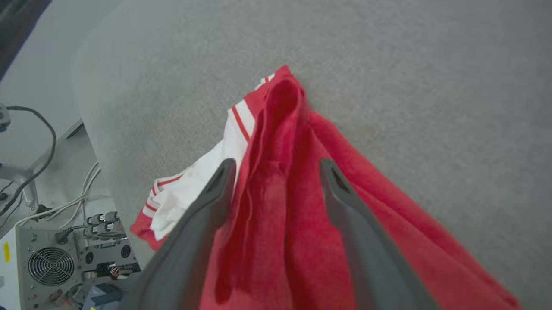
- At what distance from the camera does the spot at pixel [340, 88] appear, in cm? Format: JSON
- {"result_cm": 17.9}
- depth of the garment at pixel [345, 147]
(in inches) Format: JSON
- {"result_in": 6.2}
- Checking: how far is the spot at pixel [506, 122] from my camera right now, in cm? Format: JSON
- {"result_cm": 13.6}
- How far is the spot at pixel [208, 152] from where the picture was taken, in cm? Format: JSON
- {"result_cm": 19.5}
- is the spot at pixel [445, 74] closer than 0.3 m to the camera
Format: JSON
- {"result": true}
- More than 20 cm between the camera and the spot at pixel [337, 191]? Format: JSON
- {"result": false}
